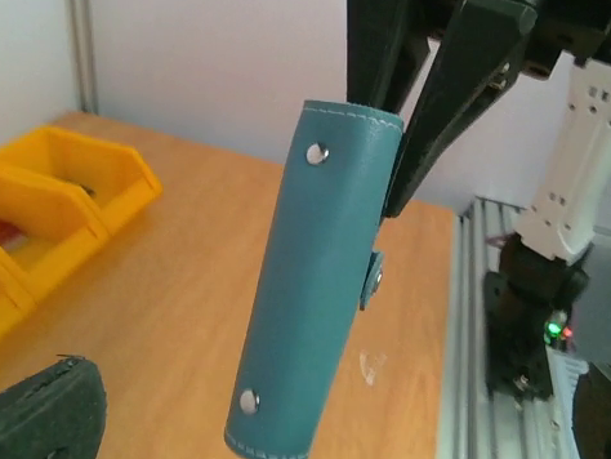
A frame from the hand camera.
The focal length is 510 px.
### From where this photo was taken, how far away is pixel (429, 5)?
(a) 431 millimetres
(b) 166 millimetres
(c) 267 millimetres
b

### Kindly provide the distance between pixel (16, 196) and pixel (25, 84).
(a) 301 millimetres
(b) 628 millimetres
a

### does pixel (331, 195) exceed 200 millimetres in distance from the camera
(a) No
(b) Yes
a

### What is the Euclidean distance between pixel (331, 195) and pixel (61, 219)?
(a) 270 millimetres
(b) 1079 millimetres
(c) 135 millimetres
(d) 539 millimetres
d

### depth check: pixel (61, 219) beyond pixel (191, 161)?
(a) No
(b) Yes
a

